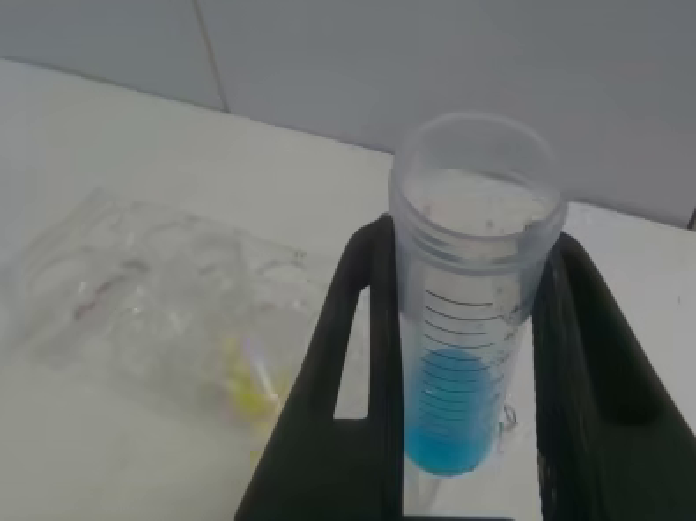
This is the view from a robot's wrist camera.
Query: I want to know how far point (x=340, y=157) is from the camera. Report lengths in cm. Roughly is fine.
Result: 48 cm
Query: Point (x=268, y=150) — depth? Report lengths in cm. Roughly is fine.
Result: 50 cm
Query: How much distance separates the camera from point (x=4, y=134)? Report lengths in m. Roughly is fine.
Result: 0.56 m
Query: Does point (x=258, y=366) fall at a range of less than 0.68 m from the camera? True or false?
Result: true
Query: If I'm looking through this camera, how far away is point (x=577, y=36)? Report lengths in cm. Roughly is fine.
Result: 34 cm
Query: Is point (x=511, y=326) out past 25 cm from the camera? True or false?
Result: false
